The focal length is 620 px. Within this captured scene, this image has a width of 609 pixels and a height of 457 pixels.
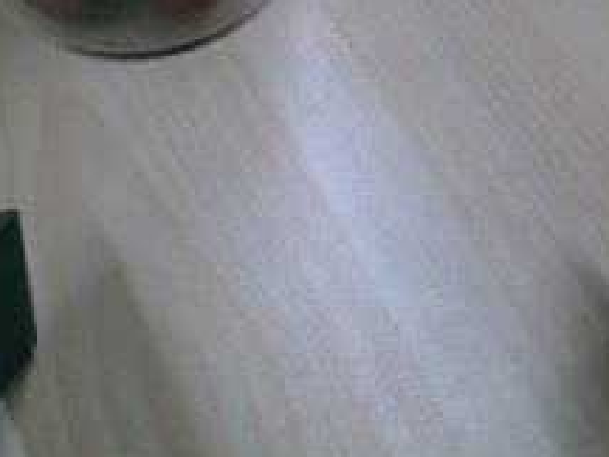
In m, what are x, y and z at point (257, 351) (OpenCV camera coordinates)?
(-0.010, 0.026, 0.131)

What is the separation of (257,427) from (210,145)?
0.223ft

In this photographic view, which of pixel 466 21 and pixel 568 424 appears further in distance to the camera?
pixel 466 21

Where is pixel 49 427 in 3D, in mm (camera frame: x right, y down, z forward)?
(-51, 40, 122)

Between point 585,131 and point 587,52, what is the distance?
0.088 ft

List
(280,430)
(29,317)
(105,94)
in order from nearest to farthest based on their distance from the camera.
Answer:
(29,317), (280,430), (105,94)

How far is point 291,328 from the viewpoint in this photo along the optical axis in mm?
134

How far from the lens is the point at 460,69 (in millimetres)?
166

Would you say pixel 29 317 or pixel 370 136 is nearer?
pixel 29 317

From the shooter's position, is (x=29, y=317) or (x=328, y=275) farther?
(x=328, y=275)

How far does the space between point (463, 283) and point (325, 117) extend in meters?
0.054

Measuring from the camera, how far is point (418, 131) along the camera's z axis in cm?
15.7

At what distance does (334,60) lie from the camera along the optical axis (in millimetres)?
165

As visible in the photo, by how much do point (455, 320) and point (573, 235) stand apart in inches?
1.43

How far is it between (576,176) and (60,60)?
0.137m

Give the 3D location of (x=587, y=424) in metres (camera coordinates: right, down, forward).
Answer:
(0.057, 0.039, 0.128)

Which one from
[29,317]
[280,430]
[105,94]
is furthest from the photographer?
[105,94]

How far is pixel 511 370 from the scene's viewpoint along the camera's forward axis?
0.132m

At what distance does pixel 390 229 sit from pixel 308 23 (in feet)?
0.216

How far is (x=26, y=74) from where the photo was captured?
0.159 metres

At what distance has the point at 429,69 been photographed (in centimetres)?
16.5

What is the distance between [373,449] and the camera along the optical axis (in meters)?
0.124

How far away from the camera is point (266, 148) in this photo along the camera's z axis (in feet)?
0.501
